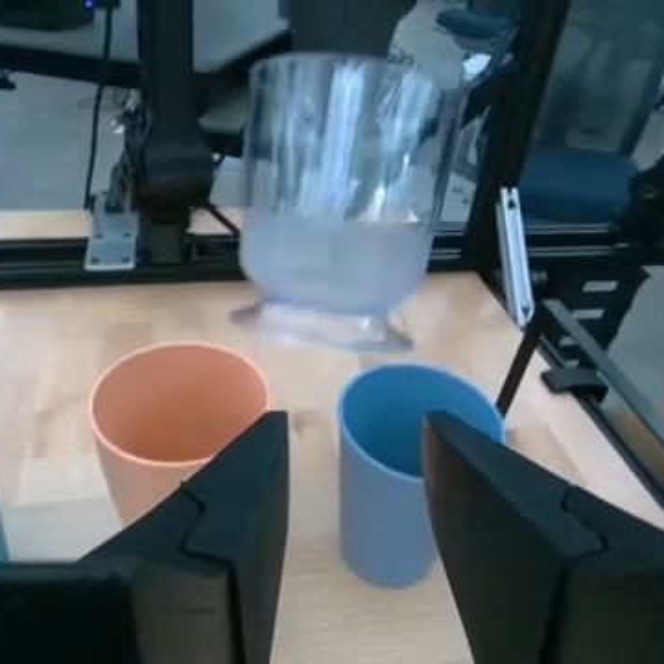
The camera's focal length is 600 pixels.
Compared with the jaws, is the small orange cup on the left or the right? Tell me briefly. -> For the small orange cup, it's left.
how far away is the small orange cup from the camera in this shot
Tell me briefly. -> Its depth is about 30.2 cm.
